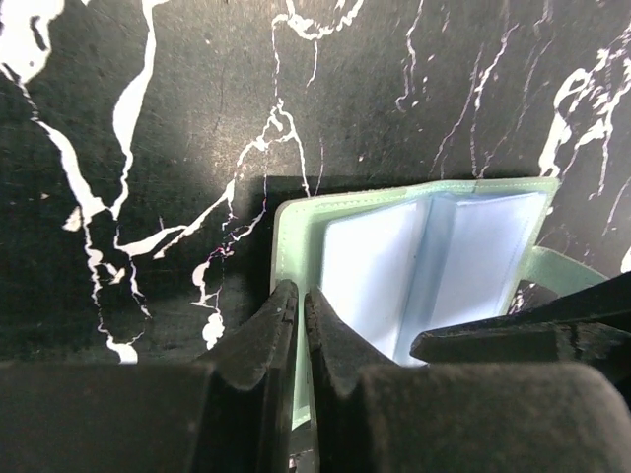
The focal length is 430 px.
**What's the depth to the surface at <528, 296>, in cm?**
27

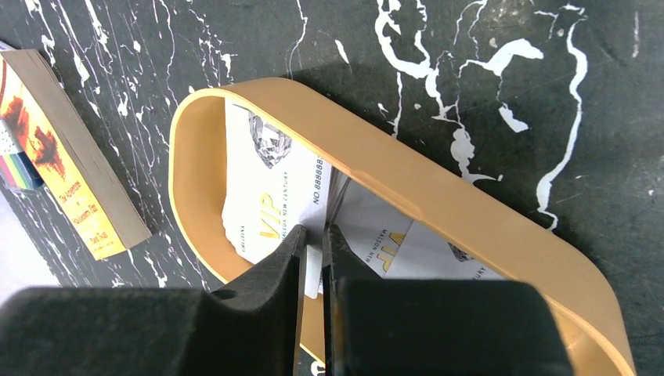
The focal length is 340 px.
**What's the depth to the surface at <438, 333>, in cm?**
3

